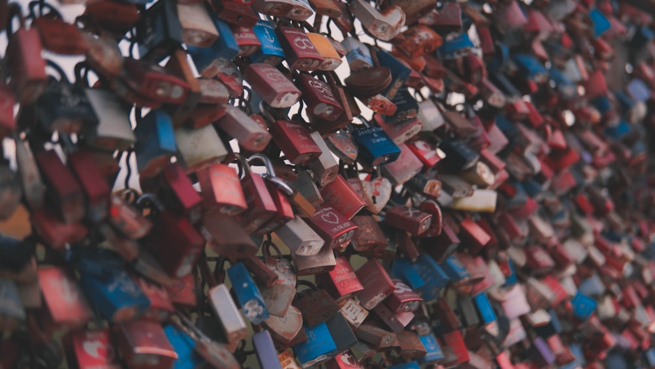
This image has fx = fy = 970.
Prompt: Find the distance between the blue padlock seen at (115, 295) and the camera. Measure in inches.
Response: It's roughly 25in from the lens.

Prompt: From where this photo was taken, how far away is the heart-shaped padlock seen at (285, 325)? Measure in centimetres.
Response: The heart-shaped padlock seen at (285, 325) sits about 77cm away.

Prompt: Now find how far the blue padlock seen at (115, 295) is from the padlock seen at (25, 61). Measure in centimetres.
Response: It's about 16cm.

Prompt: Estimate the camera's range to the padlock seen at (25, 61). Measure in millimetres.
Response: I'd say 608mm.

